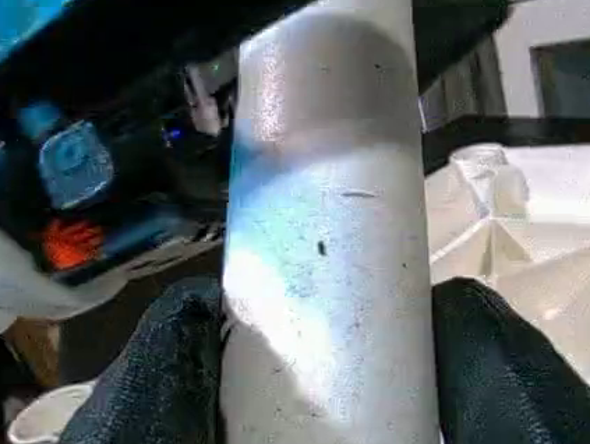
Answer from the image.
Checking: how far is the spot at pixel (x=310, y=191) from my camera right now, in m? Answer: 0.101 m
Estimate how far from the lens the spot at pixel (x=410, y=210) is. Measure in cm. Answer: 10.4 cm
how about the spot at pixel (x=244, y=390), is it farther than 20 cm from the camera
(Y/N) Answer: N
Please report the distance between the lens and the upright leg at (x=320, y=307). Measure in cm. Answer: 9.0 cm
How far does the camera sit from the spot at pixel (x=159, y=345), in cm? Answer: 8.1 cm
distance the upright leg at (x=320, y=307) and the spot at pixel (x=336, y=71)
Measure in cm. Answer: 4.8 cm
